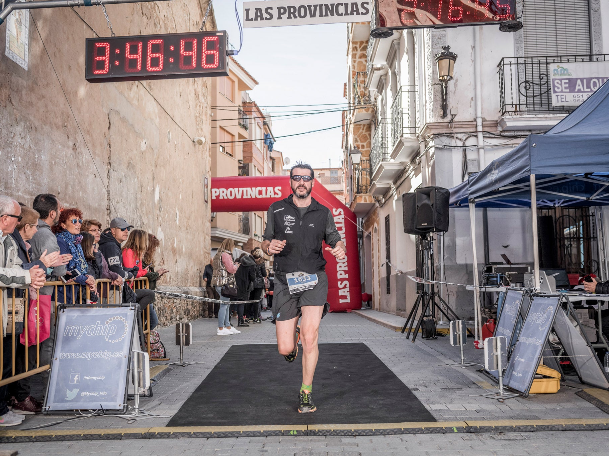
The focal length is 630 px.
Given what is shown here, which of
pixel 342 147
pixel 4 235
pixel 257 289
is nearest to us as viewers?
pixel 4 235

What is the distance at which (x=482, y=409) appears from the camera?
16.7ft

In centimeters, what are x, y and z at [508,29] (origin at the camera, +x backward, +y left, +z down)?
(-780, -253, -247)

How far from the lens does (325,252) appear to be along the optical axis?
20.8m

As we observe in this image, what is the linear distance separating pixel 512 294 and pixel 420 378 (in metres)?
1.31

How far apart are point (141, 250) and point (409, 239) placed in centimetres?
960

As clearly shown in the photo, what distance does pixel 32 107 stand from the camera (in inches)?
340

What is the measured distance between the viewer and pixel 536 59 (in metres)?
12.9

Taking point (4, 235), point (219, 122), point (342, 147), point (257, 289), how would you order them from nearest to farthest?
1. point (4, 235)
2. point (257, 289)
3. point (219, 122)
4. point (342, 147)

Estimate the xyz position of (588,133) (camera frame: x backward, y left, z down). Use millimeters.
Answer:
(-6365, -2873, -957)

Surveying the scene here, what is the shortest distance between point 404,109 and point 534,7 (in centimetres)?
374

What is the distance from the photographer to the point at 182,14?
17.6 metres

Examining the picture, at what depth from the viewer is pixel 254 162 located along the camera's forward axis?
1811 inches

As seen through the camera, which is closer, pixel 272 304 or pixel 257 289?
pixel 272 304

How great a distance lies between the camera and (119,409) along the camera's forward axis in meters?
4.94

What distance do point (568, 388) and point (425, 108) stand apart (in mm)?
8925

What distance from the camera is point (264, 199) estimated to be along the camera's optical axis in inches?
846

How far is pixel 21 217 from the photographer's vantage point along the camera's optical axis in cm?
518

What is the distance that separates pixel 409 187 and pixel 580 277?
8.30 m

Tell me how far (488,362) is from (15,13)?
7.10m

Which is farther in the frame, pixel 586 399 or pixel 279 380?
pixel 279 380

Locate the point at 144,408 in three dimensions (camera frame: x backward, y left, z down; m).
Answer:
(-5.22, 1.34, 1.51)

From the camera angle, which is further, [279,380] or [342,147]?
[342,147]
